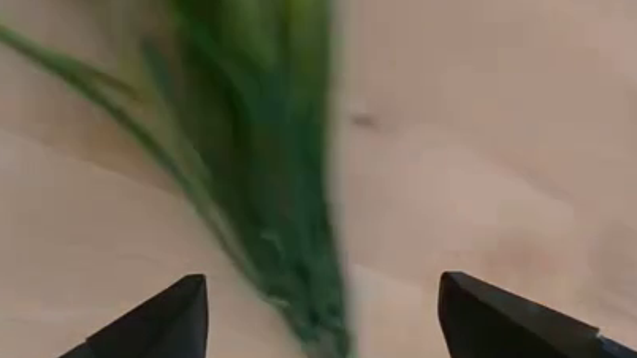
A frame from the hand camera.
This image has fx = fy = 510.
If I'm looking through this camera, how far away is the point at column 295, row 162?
I'd say 14.1 centimetres.
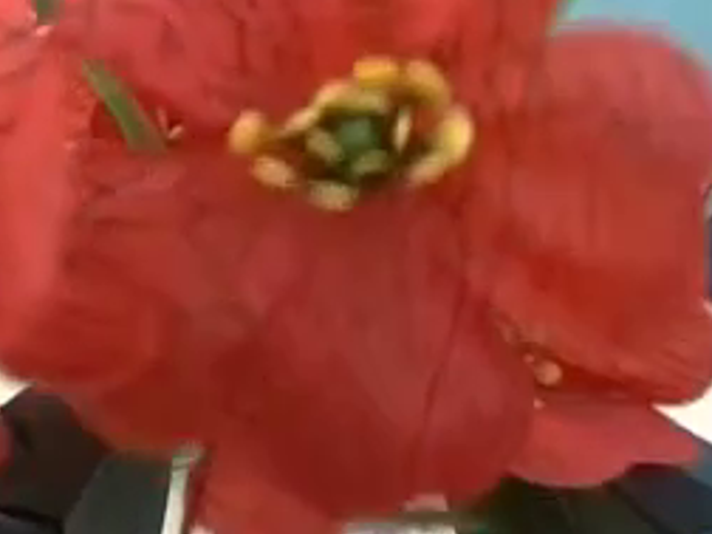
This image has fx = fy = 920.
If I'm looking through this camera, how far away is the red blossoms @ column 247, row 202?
I'd say 6.6 centimetres.
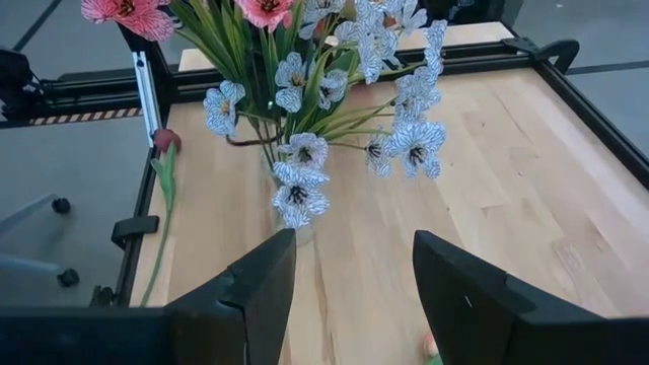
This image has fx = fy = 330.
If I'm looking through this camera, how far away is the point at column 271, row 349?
I'd say 7.5 centimetres.
